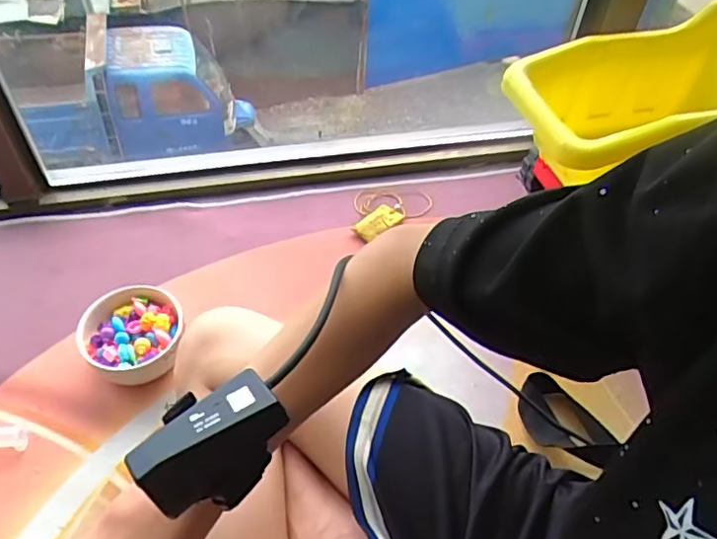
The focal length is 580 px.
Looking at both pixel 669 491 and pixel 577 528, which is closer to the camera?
pixel 669 491

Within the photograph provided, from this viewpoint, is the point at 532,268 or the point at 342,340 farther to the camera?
the point at 342,340

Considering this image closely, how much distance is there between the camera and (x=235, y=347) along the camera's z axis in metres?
0.516

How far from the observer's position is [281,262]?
0.721m

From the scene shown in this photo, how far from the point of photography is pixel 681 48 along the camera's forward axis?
2.200 feet

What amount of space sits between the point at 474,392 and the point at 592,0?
50.8 centimetres

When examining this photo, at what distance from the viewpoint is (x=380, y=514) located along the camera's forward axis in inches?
17.47

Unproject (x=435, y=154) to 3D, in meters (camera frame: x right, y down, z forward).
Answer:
(0.114, -0.171, 0.859)

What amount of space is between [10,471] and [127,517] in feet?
1.096

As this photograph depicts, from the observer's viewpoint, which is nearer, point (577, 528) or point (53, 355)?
point (577, 528)

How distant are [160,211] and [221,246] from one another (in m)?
0.103

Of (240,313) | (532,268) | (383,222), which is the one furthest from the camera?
(383,222)

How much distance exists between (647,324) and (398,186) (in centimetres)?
58.8

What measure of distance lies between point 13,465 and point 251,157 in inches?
18.72

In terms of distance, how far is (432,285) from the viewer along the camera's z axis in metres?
0.318

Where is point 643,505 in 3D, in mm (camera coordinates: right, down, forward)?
(139, 115, 290)

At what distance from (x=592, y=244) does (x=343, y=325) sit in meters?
0.136

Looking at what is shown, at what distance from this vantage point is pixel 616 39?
0.645 meters

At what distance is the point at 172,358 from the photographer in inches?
22.58

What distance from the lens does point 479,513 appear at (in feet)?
1.403

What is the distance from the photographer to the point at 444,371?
0.619 m

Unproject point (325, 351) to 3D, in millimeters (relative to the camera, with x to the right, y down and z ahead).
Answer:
(-19, 46, 327)

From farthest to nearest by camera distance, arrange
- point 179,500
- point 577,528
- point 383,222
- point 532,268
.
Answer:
point 383,222, point 577,528, point 532,268, point 179,500
